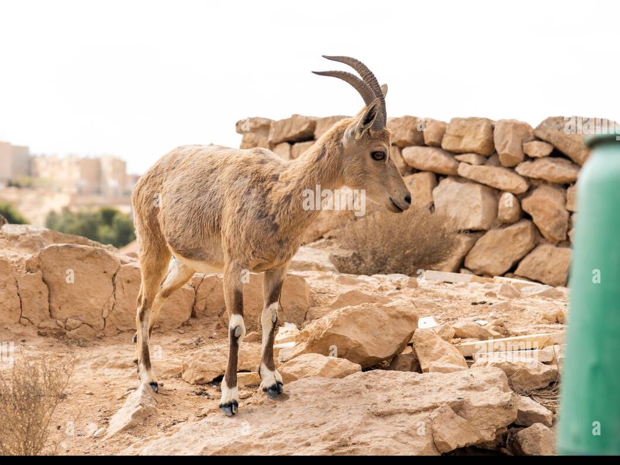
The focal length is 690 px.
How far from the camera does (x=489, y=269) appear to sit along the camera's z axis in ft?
44.6

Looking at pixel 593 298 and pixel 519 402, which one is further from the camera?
pixel 519 402

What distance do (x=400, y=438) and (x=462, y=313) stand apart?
403 centimetres

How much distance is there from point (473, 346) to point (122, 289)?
405 cm

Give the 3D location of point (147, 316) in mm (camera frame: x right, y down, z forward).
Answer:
(-1519, 784, 6523)

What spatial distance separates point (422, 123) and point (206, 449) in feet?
38.2

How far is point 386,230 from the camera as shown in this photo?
1180 cm

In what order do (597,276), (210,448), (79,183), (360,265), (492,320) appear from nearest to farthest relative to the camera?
(597,276) → (210,448) → (492,320) → (360,265) → (79,183)

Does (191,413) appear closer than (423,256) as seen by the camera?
Yes

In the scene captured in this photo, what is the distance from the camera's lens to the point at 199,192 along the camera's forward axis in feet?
19.8

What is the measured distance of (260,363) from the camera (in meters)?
5.71

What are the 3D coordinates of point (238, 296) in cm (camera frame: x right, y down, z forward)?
(-56, 50, 547)

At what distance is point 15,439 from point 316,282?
16.1ft

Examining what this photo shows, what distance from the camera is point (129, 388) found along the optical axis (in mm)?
6285

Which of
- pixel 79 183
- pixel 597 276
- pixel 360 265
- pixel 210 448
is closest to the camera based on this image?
pixel 597 276

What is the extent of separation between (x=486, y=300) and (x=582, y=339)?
707cm

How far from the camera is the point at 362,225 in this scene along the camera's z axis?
12.5 m

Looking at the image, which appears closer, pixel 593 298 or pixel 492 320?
pixel 593 298

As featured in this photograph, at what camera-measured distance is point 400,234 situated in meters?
11.8

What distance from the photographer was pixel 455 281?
10.6m

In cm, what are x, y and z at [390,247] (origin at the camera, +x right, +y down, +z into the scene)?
(137, 26, 1166)

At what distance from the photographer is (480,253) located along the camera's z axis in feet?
45.1
